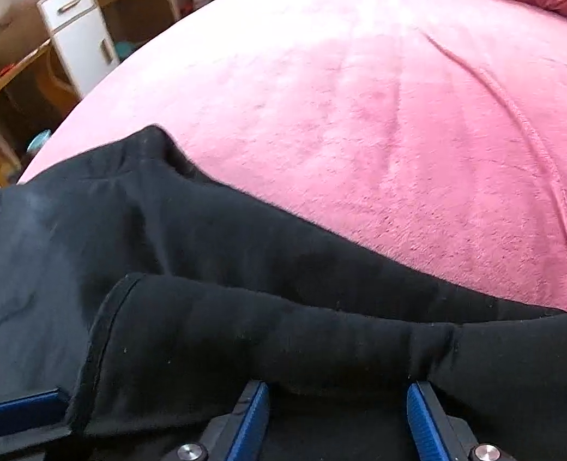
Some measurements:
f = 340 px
How far off is point (454, 456) from whoever took this picture in inches? Roughly is fine. Tell me briefly.

Point (454, 456) has a depth from the camera of 2 inches.

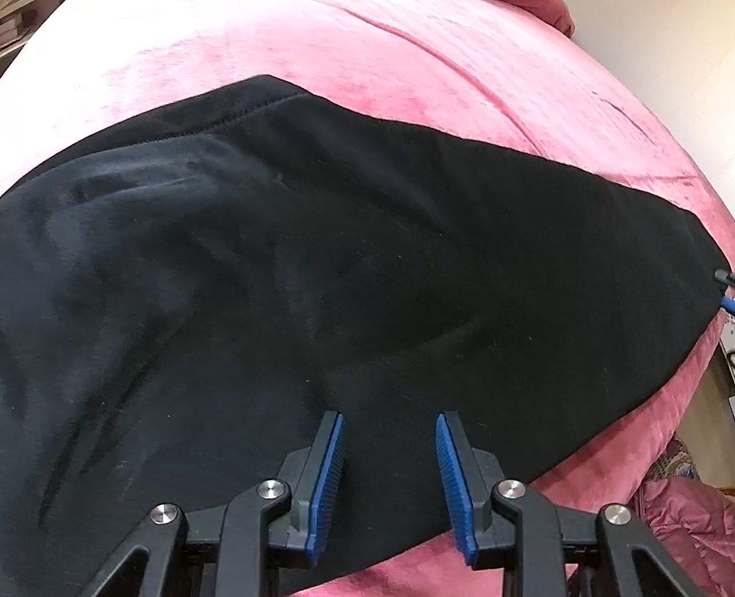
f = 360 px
How far off is point (138, 473) from whoever took this picture in inches? Roughly is fine. Tell me briefly.

Point (138, 473) has a depth from the camera of 4 inches.

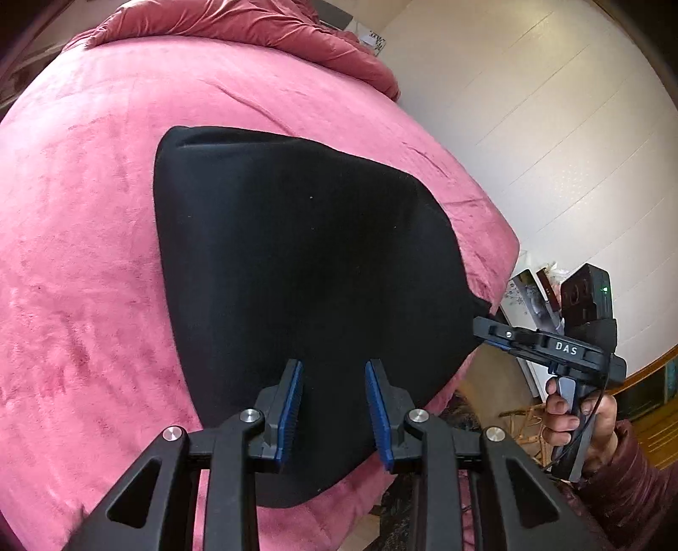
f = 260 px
How far off is point (496, 121) from whoever took this picture in inches? Roughly is fine. Tell me briefly.

Point (496, 121) has a depth from the camera of 47 inches.

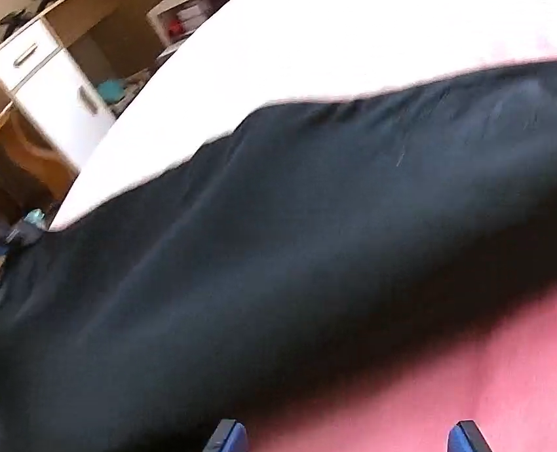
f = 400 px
How far off is point (90, 97) from whoever took this picture in inches? Roughly is fine. Tell me briefly.

Point (90, 97) has a depth from the camera of 53 inches.

